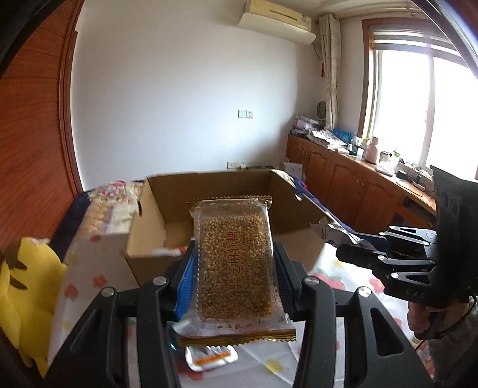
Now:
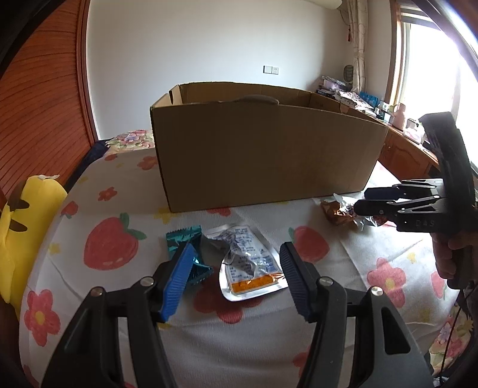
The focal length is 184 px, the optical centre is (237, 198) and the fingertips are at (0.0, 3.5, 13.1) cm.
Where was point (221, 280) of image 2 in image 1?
[187, 358]
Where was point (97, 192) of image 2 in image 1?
[91, 277]
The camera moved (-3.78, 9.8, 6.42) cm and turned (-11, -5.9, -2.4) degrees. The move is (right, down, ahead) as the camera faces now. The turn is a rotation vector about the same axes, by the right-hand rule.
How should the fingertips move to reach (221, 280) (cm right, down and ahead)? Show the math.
Match in image 1: (187, 358)
Lens distortion: too large to triangulate
Depth ≈ 13.2 cm
Right of the camera ≈ -1.3 cm
Down from the camera ≈ 6.3 cm
From the fingertips = (right, down, depth) − fingertips = (-1.3, 6.3, 13.2) − (0.0, 3.5, 13.1) = (-1.3, 2.8, 0.1) cm
Is that point where the fingertips would close? no
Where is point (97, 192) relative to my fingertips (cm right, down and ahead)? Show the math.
Match in image 1: (91, 277)
Lens distortion: too large to triangulate
Depth ≈ 22.4 cm
Right of the camera ≈ -21.7 cm
Down from the camera ≈ -0.9 cm
From the fingertips = (right, down, depth) − fingertips = (-21.7, -0.9, 22.4) − (0.0, 3.5, 13.1) = (-21.7, -4.4, 9.3) cm
Is that point where the fingertips would close? no
